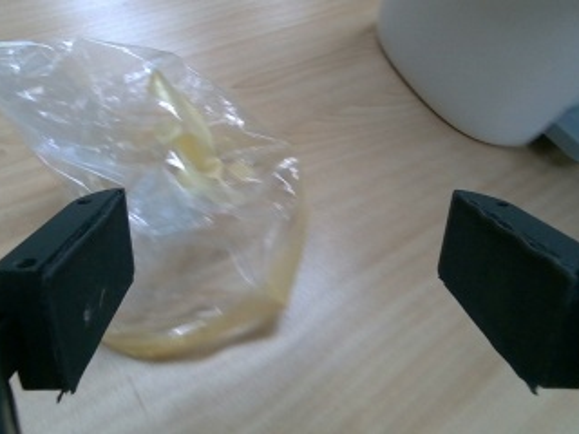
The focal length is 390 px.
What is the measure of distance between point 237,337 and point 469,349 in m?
0.116

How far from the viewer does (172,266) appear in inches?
7.88

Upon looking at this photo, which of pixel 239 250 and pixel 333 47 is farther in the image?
pixel 333 47

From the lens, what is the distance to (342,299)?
0.677 ft

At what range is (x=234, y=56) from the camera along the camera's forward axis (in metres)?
0.298

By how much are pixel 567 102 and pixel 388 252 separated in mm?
151

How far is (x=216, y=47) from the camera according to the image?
0.989ft

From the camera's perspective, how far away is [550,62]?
23.0 cm

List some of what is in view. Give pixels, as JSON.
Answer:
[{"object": "bag", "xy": [178, 207]}]

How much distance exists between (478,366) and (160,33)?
310 mm

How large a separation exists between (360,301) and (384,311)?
13 millimetres

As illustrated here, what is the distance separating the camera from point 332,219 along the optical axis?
0.761 ft

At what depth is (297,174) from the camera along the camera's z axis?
0.246m

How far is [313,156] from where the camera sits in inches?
10.10

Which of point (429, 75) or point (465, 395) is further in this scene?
point (429, 75)

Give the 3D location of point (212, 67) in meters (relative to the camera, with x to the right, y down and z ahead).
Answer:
(-0.057, -0.111, 0.288)

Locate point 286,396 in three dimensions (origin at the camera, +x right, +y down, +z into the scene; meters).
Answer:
(-0.001, 0.081, 0.177)

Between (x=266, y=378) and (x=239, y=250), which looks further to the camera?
(x=239, y=250)
